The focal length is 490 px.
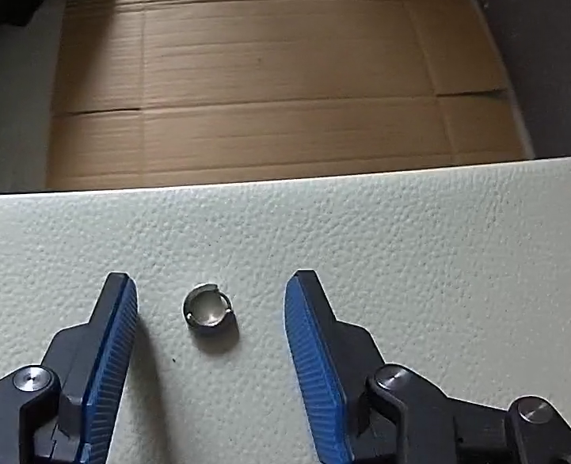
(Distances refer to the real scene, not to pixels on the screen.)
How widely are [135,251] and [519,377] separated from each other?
119 mm

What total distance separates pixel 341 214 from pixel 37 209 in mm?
88

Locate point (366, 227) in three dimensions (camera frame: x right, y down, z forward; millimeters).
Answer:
(23, -1, 138)

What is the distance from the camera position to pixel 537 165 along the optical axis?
5.82 inches

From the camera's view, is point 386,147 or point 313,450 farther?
point 386,147

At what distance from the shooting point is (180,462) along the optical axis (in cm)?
11.7

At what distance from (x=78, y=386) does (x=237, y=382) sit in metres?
0.054

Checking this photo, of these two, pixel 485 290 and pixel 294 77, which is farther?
pixel 294 77

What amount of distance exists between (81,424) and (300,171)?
562mm

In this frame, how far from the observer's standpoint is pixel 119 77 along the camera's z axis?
62.3cm

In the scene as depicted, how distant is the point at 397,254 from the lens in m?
0.137

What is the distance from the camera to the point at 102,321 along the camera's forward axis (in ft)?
0.315

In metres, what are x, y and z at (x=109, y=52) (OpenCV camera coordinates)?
(-0.249, -0.255, 0.632)

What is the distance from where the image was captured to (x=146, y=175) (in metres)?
0.594

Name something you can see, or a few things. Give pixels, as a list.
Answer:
- small silver open ring (212, 309)

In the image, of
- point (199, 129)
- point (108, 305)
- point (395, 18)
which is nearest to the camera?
point (108, 305)

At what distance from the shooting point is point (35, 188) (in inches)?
22.43

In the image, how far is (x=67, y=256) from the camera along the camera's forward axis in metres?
0.126
